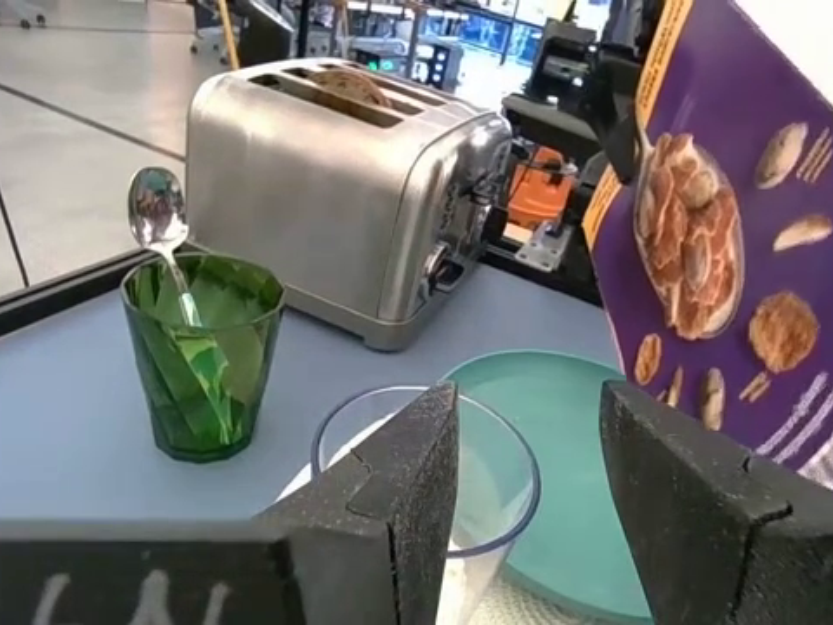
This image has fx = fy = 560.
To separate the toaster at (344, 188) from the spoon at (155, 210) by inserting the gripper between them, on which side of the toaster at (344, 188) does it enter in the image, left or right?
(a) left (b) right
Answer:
a
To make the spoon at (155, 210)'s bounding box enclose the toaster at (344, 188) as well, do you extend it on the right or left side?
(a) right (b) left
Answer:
a
